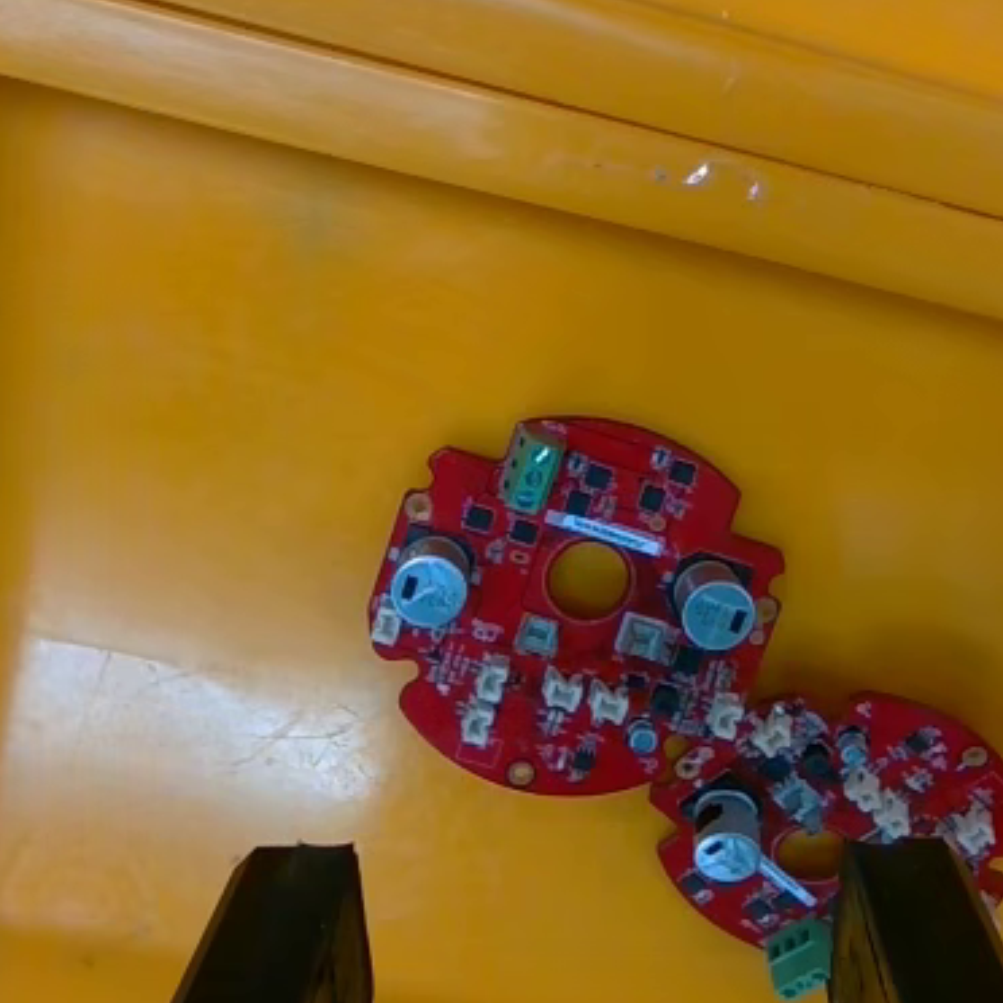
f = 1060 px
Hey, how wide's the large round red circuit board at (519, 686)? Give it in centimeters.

Maybe 9.1 centimeters.

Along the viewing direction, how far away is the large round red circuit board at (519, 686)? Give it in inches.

Estimated at 9.7 inches.

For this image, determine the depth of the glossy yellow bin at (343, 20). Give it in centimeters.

Its depth is about 15.5 centimeters.

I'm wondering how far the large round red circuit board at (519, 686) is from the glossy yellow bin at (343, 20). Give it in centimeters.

Close to 15.6 centimeters.

